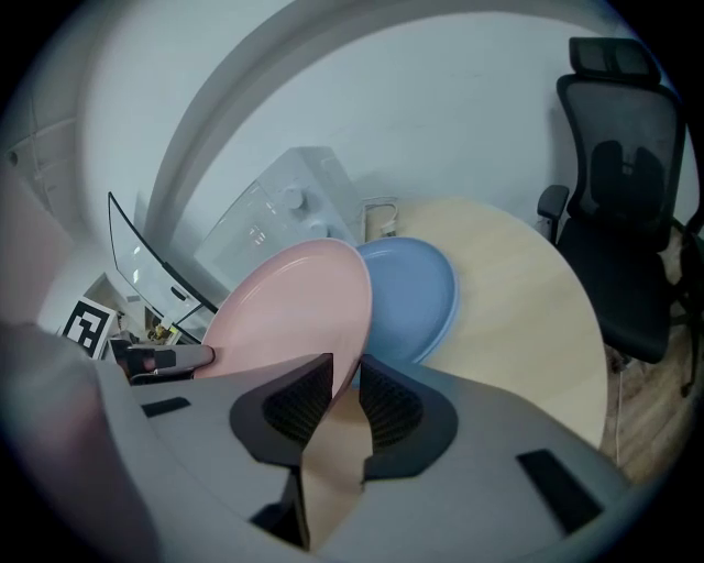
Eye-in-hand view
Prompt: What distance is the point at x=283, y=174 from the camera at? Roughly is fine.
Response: Roughly 24 centimeters.

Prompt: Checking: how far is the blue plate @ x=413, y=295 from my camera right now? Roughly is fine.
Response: Roughly 22 centimeters.

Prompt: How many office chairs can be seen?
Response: One

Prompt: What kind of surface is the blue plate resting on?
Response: A light wooden table with a rounded edge

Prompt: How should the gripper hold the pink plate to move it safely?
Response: Grip its rim firmly and move slowly

